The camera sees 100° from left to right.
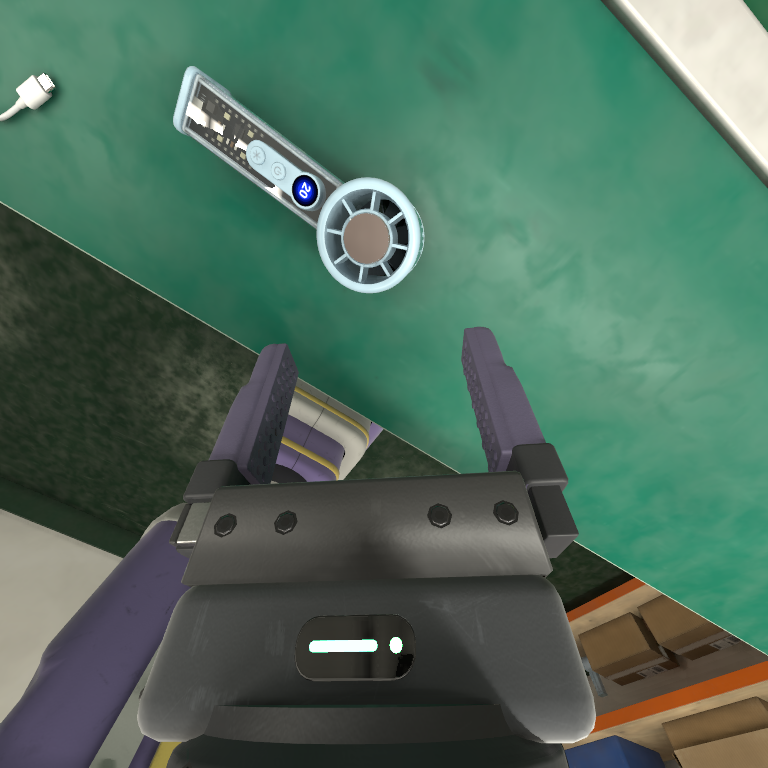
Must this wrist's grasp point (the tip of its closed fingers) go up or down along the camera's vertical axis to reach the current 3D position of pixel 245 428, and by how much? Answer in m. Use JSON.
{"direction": "down", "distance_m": 0.027}

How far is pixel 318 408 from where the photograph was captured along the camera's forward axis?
0.506 metres

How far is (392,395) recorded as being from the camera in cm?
30.7

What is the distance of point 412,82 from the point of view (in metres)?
0.200

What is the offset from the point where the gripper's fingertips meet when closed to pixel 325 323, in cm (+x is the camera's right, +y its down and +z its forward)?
(-4.8, -3.9, 14.8)

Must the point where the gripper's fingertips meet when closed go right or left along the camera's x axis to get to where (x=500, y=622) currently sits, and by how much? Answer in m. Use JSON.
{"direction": "right", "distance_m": 0.022}

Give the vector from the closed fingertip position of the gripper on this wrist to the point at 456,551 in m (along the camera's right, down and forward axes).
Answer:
(0.016, 0.044, -0.071)

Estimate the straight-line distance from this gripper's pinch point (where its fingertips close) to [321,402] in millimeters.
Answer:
405

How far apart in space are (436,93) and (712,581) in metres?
0.611

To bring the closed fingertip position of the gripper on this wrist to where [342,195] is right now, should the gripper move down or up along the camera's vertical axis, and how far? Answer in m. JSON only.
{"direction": "up", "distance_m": 0.092}

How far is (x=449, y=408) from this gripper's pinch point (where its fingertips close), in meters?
0.195

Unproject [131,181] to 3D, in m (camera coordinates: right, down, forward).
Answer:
(-0.188, -0.151, 0.236)

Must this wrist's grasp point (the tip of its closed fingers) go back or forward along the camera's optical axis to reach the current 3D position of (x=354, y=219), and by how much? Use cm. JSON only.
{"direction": "forward", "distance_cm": 5.1}

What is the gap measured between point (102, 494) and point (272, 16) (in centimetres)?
202.3

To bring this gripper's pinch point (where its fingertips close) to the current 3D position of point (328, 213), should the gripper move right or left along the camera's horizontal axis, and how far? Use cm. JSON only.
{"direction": "left", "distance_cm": 2.9}

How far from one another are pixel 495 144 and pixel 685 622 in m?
2.007

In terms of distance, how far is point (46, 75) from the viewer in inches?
8.22

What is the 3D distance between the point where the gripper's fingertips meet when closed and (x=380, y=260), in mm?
84

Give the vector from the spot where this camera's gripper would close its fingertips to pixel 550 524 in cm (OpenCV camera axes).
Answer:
(4.0, 4.4, -6.0)

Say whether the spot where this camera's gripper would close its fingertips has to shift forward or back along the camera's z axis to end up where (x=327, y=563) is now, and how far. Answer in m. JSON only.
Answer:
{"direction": "back", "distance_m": 0.070}
